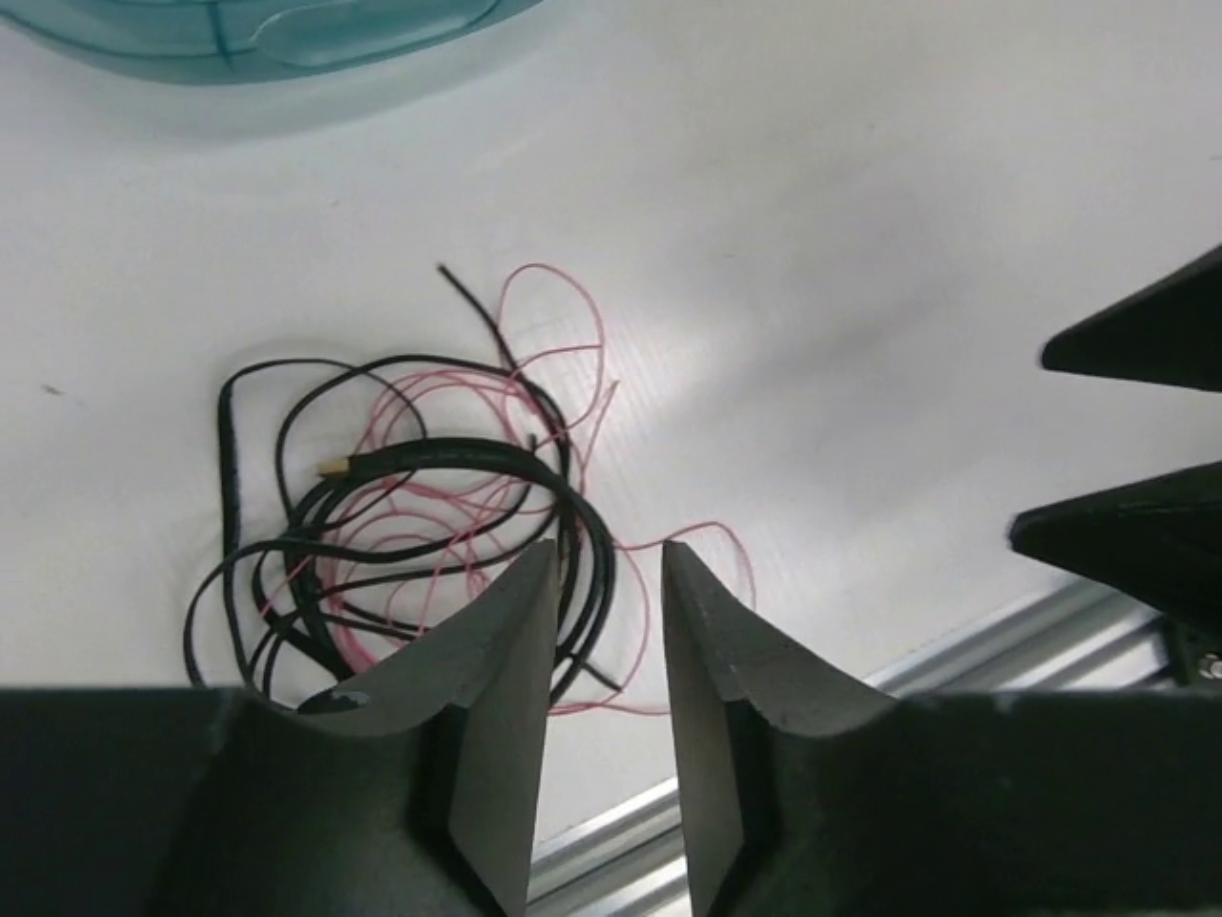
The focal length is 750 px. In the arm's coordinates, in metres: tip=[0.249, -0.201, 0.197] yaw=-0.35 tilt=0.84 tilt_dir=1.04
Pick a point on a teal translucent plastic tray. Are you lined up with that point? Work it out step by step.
Teal translucent plastic tray: pixel (167, 39)
Going straight down, the gripper lands at: (532, 483)
Offset right in the picture ≈ -0.116 m
Offset up in the picture ≈ 0.142 m
Picture right, in the arm's axes = (cos(yaw), sin(yaw)) = (cos(-0.35), sin(-0.35)) = (0.939, -0.343)
Picture up, in the arm's axes = (-sin(yaw), cos(yaw)) = (0.343, 0.939)
Move = offset right × picture right + offset up × picture up = -0.116 × (0.939, -0.343) + 0.142 × (0.343, 0.939) = (-0.060, 0.173) m
Goal = tip + move = (0.249, -0.201) + (-0.060, 0.173) = (0.189, -0.028) m
Distance to move = √((-0.060)² + 0.173²) = 0.183 m
Lined up (within 0.02 m)? 0.183 ≥ 0.02, so no
